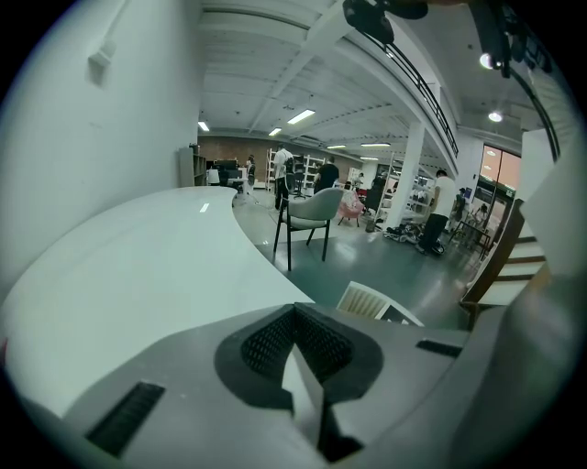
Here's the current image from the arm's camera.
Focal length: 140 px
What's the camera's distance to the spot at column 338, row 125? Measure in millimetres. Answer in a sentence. The spot at column 338, row 125 sits 3649 millimetres from the camera.
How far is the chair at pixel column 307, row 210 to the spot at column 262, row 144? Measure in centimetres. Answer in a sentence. The estimated distance from the spot at column 262, row 144 to the chair at pixel column 307, row 210 is 532.3 centimetres.
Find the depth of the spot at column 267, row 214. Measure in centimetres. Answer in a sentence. The depth of the spot at column 267, row 214 is 314.3 centimetres.
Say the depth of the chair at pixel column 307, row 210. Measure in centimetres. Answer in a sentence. Measured from the camera, the chair at pixel column 307, row 210 is 103.3 centimetres away.
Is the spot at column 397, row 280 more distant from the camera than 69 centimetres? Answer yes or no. Yes.
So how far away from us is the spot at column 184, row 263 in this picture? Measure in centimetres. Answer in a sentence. Measured from the camera, the spot at column 184, row 263 is 15.6 centimetres away.
